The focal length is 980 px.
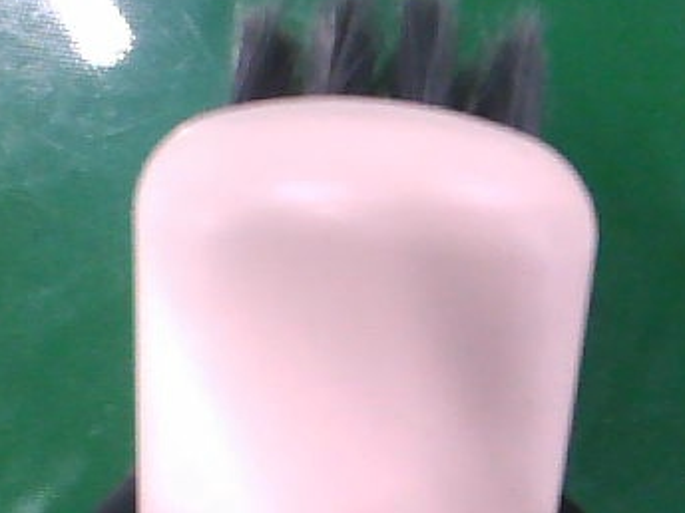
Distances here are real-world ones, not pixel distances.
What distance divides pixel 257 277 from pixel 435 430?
22 millimetres

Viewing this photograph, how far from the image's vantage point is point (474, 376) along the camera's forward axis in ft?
0.30

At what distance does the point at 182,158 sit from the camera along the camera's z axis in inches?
3.52

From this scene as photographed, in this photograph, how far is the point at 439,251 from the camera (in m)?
0.09

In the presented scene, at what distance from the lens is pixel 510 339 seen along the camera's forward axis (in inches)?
3.57

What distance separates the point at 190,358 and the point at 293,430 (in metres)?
0.01

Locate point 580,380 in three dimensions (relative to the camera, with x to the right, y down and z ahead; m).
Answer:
(0.056, 0.029, 0.232)

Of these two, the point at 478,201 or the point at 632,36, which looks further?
the point at 632,36

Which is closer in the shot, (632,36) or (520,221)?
(520,221)

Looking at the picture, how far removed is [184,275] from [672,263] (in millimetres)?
161

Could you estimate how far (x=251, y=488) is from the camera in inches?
3.56

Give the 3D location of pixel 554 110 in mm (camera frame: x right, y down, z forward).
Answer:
(46, -32, 217)

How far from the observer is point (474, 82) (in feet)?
0.64

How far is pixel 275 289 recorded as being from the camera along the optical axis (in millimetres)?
86

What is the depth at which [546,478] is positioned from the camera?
3.80 inches

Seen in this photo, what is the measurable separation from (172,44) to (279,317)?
141mm

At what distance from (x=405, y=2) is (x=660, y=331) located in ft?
0.31

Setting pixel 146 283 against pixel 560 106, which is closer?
pixel 146 283

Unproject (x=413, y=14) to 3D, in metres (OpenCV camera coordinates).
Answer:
(0.015, -0.051, 0.213)

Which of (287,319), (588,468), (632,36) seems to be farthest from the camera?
(588,468)

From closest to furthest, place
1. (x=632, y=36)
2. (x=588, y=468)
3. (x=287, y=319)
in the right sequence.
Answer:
(x=287, y=319) < (x=632, y=36) < (x=588, y=468)

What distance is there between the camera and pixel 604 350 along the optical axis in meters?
0.23
